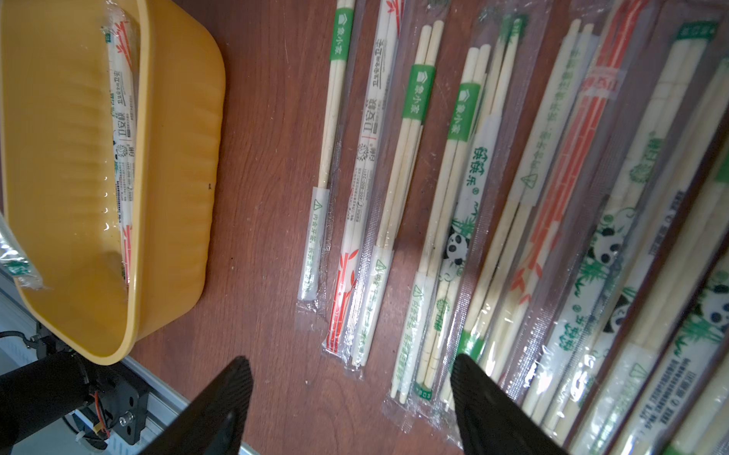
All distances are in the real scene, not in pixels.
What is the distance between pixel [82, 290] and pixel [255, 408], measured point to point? Close to 19.0 cm.
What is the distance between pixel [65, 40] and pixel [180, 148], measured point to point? Close to 16.1 cm.
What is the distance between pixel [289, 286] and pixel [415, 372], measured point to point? Close to 10.1 cm.
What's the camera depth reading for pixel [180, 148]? 16.1 cm, roughly.
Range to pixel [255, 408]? About 21.5 cm from the camera.
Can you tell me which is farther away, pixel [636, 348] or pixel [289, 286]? The farther one is pixel [289, 286].
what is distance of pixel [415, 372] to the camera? Maybe 16.1 cm.
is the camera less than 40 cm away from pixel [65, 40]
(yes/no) Yes
